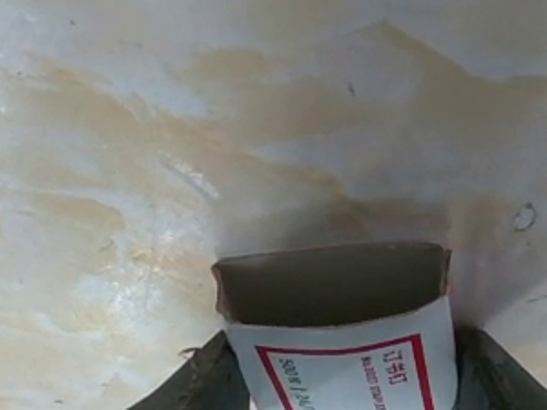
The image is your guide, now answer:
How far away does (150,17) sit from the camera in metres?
0.101

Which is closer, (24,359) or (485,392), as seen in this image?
(485,392)

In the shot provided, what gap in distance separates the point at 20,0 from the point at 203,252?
0.050 meters

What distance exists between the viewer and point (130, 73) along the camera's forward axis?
10.7 cm

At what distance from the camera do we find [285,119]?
111 millimetres

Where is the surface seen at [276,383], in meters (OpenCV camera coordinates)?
(0.001, 0.031, 0.135)

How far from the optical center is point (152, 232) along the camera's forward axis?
130mm

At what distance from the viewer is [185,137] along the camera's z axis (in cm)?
11.5

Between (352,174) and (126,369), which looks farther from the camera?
(126,369)

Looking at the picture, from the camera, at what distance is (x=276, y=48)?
4.04 inches

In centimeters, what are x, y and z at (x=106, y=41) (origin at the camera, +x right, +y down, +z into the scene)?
(-2.1, -2.1, 10.4)

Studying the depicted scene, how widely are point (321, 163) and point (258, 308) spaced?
0.030 metres

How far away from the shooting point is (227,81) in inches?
4.21

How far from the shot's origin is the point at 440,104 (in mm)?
107

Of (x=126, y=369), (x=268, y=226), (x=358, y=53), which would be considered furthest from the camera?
(x=126, y=369)

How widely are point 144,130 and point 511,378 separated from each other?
0.207ft

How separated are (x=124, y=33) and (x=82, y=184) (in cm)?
3.0

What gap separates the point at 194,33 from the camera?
4.02 inches

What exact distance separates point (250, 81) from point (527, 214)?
0.048 meters

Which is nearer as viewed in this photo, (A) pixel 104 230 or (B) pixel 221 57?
(B) pixel 221 57

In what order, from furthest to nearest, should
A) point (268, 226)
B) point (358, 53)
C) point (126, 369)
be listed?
point (126, 369), point (268, 226), point (358, 53)

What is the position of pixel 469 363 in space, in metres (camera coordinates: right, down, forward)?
(0.031, 0.025, 0.121)
